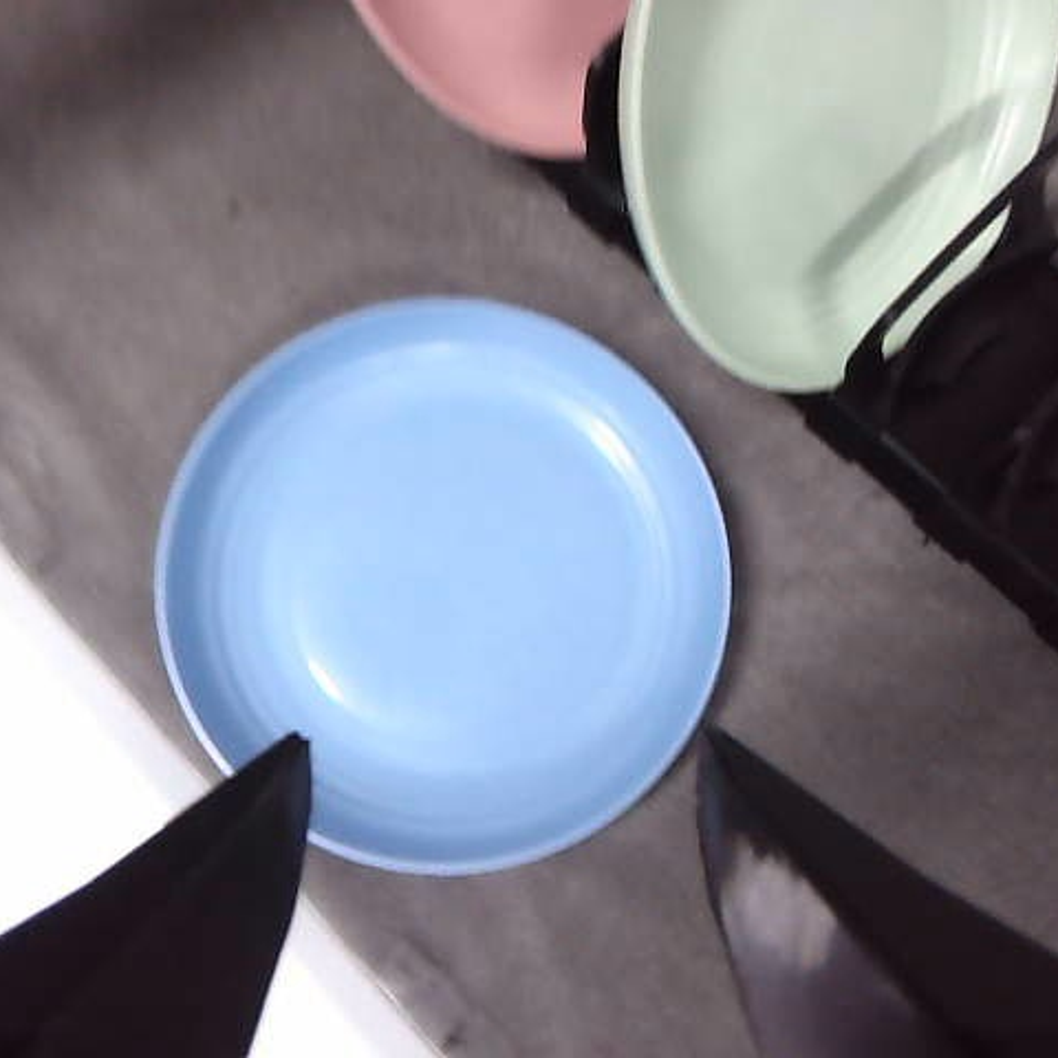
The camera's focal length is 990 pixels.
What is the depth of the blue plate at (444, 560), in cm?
35.1
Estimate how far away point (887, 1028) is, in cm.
7.3
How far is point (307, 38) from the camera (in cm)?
42.7
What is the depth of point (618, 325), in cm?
39.9
